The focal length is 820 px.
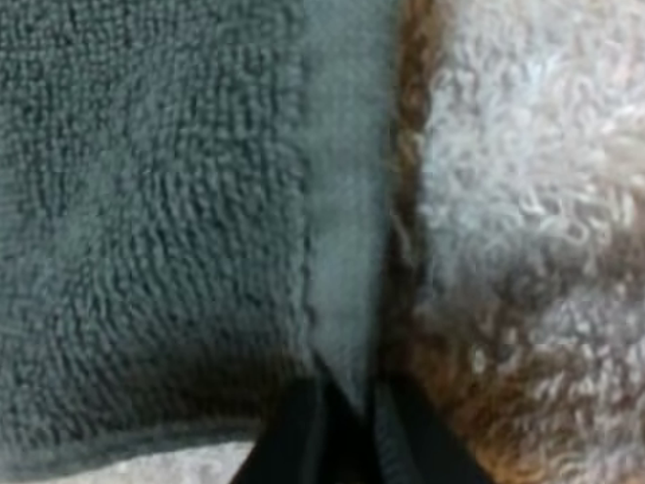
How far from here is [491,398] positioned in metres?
0.115

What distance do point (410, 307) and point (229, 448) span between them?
4.4 cm

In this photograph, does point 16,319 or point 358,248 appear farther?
point 16,319

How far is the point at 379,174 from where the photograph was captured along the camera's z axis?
10.8 centimetres

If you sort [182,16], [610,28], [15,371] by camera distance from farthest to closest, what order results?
[15,371]
[182,16]
[610,28]

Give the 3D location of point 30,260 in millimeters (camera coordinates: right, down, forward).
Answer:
(-50, 3, 140)

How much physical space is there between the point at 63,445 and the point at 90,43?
0.066 metres

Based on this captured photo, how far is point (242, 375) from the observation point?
4.84 inches

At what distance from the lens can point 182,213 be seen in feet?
0.386

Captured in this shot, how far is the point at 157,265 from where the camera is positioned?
12.1 cm

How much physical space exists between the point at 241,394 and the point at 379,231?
0.035 metres

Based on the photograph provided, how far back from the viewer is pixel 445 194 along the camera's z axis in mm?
109

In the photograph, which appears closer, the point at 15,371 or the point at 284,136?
the point at 284,136

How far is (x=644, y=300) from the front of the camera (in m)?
0.102

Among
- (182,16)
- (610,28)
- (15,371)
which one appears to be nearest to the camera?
(610,28)

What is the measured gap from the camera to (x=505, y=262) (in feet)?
0.356

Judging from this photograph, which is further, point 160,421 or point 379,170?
point 160,421

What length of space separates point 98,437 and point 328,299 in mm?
49

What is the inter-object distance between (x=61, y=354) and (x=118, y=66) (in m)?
0.047

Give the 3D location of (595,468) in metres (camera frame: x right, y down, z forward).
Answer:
(0.037, 0.031, 0.111)

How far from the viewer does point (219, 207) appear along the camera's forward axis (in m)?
0.116

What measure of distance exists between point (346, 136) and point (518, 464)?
0.052 m

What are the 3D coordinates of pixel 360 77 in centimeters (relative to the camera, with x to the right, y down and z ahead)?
(0.5, -2.1, 10.6)
